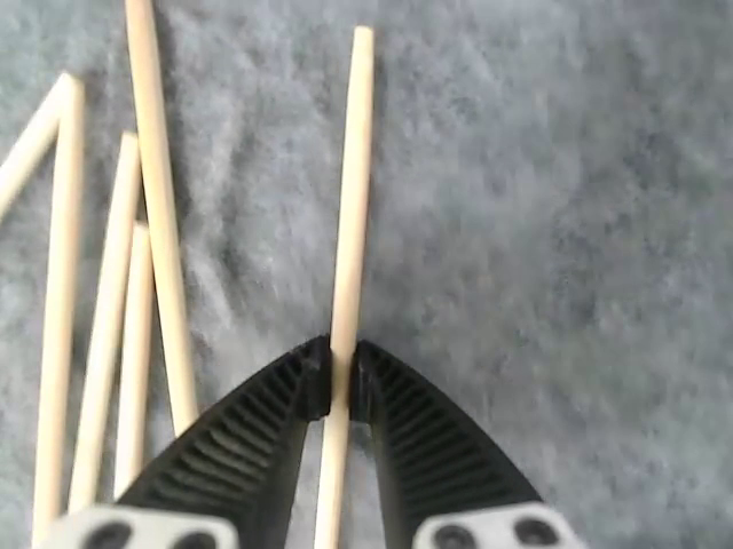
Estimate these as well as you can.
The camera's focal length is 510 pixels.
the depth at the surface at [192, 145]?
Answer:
11.8 centimeters
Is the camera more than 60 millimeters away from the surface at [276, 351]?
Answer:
Yes
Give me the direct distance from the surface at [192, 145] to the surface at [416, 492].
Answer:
8.8 centimeters
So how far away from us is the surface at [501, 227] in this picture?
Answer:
11.5 centimeters
